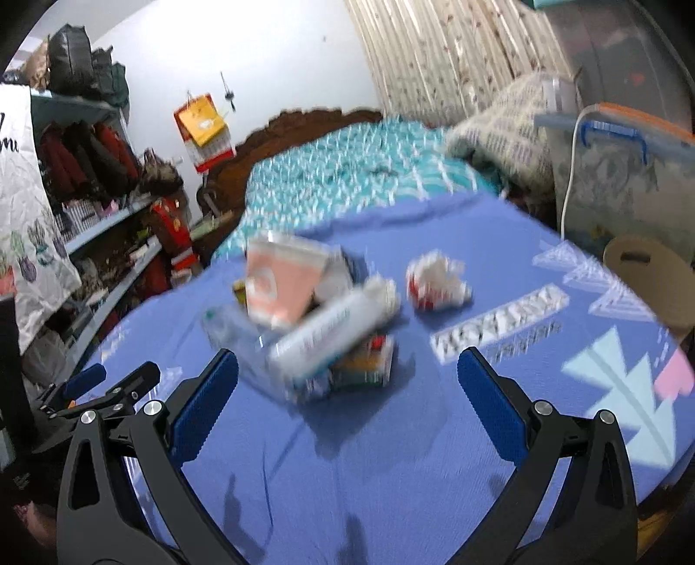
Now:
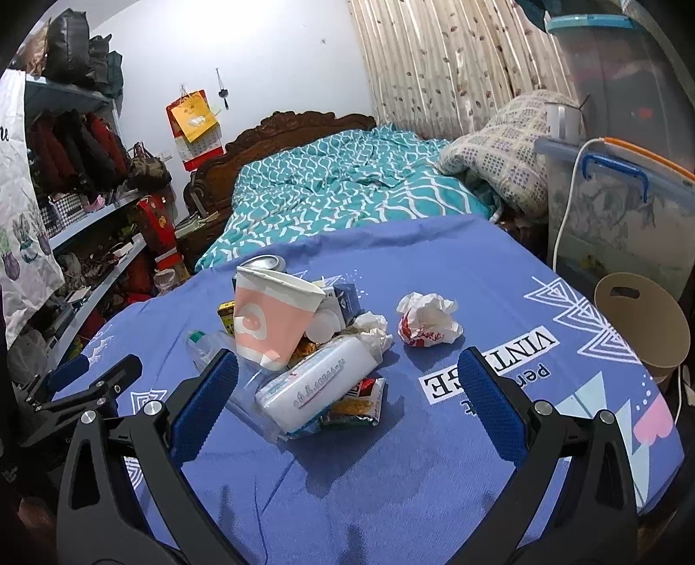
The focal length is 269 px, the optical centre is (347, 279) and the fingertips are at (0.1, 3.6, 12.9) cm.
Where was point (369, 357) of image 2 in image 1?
[375, 310]
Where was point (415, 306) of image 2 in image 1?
[421, 265]
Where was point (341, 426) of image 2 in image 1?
[351, 388]
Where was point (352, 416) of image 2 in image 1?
[362, 373]
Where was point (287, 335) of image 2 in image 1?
[296, 292]
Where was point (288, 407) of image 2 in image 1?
[296, 359]
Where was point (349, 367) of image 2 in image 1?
[355, 317]
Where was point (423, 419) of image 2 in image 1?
[434, 375]
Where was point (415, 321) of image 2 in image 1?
[422, 279]
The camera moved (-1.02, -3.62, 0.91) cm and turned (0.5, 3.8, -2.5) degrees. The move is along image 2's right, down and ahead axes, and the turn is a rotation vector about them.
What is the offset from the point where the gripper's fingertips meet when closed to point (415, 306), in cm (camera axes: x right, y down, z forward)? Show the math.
Match in image 1: (421, 265)
Lens distortion: small
Without the rotation = (421, 265) rotated by (-0.5, -3.8, 2.5) degrees = (403, 270)
Shift in y = 270 - 306 = -36 px
Pixels from centre = 270 - 279 = -9 px
Depth = (focal length * move down - pixels from centre * move ahead) / shift = (269 * (-3.62) - (-9) * 0.91) / (-36) = (-973.78 - (-8.19)) / (-36) = -965.59 / (-36) = 26.8 cm
Right of the camera ≈ 7.0 cm
Down from the camera ≈ 2.7 cm
From the fingertips = (right, down, depth) - fingertips = (7.0, 2.7, 26.8) - (0.1, 3.6, 12.9) = (6.9, -0.9, 13.9) cm
If I closed now, would that point be between the fingertips? no
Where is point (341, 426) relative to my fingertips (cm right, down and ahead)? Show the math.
Match in image 1: (351, 388)
Lens distortion: too large to triangulate
Depth ≈ 22.3 cm
Right of the camera ≈ -0.5 cm
Down from the camera ≈ 13.7 cm
From the fingertips = (right, down, depth) - fingertips = (-0.5, 13.7, 22.3) - (0.1, 3.6, 12.9) = (-0.6, 10.1, 9.4) cm
If I closed now, would that point be between the fingertips? no
